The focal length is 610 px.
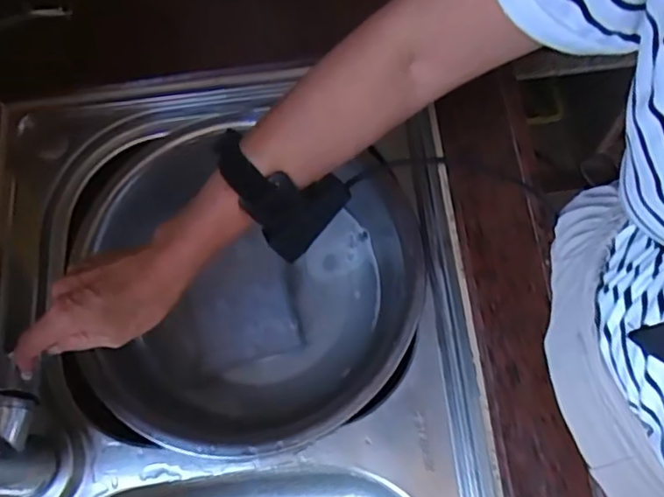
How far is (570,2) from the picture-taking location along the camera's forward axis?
27.4cm

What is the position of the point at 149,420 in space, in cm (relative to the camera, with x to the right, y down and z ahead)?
(-15.6, 14.7, 52.2)

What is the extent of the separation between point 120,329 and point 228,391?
21.7cm

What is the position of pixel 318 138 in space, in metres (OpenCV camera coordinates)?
(-0.008, -0.069, 0.383)

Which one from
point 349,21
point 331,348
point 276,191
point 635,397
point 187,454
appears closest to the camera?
point 635,397

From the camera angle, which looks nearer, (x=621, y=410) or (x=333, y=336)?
(x=621, y=410)

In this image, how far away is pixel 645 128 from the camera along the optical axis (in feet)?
0.81

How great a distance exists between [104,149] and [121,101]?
0.05 m

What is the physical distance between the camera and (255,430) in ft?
1.74

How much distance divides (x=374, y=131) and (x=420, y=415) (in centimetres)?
24.5

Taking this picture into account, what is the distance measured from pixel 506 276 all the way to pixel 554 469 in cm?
15.3

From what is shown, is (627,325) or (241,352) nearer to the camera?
(627,325)

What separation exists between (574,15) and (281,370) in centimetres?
43.9

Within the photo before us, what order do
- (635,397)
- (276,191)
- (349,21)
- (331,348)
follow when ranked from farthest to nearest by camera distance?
(349,21) > (331,348) > (276,191) > (635,397)

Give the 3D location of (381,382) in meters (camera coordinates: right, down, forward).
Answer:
(0.042, 0.113, 0.516)

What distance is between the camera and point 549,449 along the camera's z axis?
0.46 metres

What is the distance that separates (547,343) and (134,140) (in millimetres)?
433

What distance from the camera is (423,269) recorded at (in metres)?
0.55

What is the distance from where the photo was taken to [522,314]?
506mm

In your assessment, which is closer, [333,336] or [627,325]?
[627,325]

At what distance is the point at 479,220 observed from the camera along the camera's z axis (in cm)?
53.3

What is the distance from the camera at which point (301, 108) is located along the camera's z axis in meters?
0.38

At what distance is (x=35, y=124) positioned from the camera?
0.61 metres
